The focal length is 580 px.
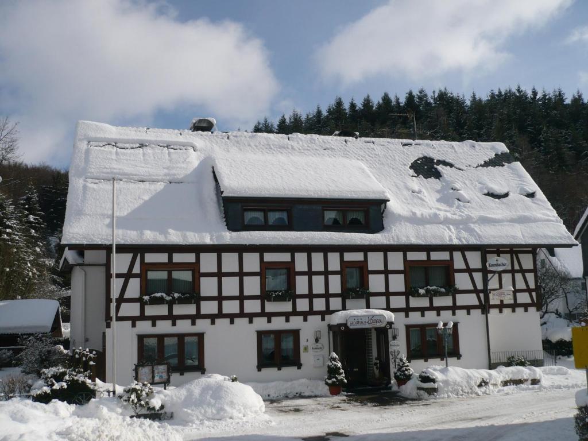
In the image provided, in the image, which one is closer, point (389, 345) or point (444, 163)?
point (389, 345)

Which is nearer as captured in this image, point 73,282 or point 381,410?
point 381,410

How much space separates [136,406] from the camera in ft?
48.5

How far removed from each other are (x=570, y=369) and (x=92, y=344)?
18674 mm

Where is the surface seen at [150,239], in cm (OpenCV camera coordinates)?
(-485, 63, 1950)

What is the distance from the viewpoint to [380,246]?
21938 millimetres

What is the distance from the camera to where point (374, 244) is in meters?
21.7

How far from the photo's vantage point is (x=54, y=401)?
47.0 ft

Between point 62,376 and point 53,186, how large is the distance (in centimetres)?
6032

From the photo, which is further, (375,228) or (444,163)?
(444,163)

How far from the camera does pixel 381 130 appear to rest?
6650cm

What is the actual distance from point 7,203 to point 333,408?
1424 inches

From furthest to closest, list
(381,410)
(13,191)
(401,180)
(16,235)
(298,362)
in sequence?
(13,191) > (16,235) > (401,180) > (298,362) > (381,410)

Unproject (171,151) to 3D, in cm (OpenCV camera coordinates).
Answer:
(-509, -285, 2391)

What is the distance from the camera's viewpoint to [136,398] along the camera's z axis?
583 inches

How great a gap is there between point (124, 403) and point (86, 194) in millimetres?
8747

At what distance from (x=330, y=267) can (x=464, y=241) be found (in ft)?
18.2

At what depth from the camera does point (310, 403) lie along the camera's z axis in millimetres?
18047

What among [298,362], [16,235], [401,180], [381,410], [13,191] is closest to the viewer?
[381,410]

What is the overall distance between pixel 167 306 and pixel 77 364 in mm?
3392

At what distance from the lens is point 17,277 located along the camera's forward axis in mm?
37969

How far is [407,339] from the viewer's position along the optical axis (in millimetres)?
21891

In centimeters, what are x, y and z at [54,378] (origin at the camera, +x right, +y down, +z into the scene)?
(-648, 429, 1559)
